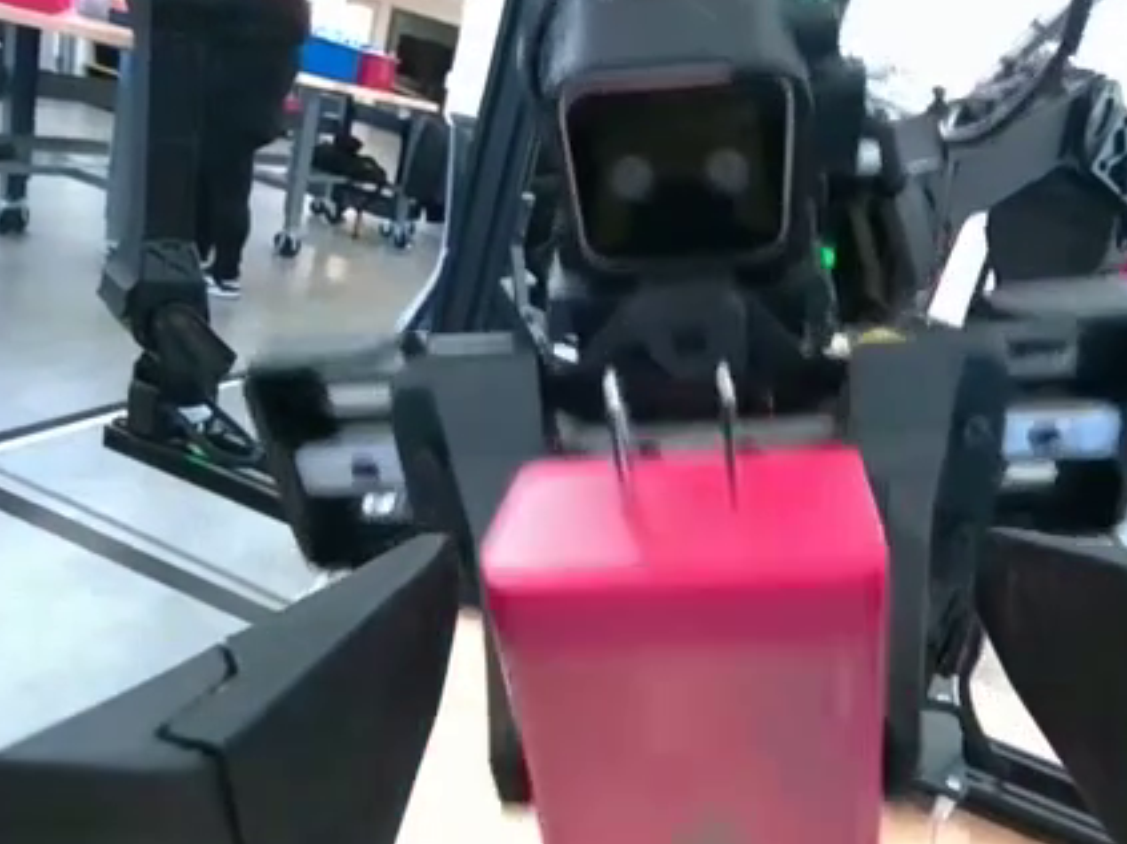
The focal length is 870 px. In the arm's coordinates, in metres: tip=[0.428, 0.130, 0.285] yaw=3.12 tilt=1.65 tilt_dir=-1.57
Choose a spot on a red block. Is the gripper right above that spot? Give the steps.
Red block: pixel (688, 600)
Going straight down, the gripper lands at: (731, 573)
Offset right in the picture ≈ -0.007 m
Offset up in the picture ≈ -0.015 m
Picture right, in the arm's axes = (cos(yaw), sin(yaw)) = (cos(3.12), sin(3.12)) = (-1.000, 0.022)
Picture up, in the arm's axes = (-sin(yaw), cos(yaw)) = (-0.022, -1.000)
Move = offset right × picture right + offset up × picture up = -0.007 × (-1.000, 0.022) + (-0.015) × (-0.022, -1.000) = (0.007, 0.015) m
Goal = tip + move = (0.428, 0.130) + (0.007, 0.015) = (0.435, 0.145) m
Distance to move = √(0.007² + 0.015²) = 0.017 m
Lined up (within 0.02 m)? 0.017 < 0.02, so yes
